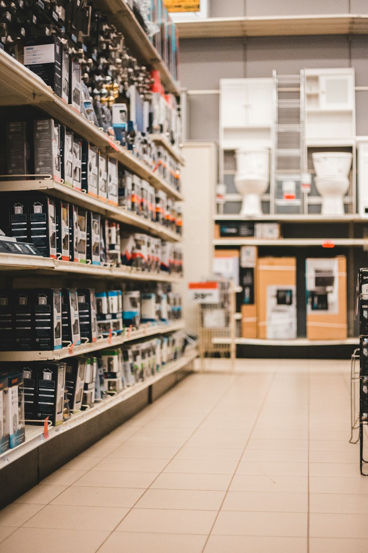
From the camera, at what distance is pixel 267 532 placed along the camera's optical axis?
230 cm

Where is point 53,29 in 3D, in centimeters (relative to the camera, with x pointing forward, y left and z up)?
(357, 72, 136)

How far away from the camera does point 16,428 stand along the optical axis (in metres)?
2.54

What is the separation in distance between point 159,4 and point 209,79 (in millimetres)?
4076

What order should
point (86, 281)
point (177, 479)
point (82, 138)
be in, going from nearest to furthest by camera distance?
point (177, 479) → point (82, 138) → point (86, 281)

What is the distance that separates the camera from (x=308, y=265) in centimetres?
865

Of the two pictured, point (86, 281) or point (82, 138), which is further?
point (86, 281)

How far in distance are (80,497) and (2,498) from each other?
33 cm

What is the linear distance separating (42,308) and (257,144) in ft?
22.3

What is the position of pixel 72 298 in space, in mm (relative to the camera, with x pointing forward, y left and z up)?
(3254, 561, -111)

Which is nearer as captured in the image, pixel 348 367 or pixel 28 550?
pixel 28 550

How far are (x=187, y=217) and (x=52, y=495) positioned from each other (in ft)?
21.1

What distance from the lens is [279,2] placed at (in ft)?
30.5

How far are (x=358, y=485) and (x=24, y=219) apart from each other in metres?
1.92

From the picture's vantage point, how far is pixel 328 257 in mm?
9275

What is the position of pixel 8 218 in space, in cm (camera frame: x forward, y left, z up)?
(294, 80, 26)

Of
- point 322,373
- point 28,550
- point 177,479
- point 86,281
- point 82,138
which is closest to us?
point 28,550

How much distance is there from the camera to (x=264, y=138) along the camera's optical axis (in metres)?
9.23

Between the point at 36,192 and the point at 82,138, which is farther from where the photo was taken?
the point at 82,138

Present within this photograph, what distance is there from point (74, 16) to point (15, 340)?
2.06m

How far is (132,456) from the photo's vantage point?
11.4ft

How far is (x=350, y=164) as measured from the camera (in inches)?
353

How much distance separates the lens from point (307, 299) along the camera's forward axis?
8666 millimetres
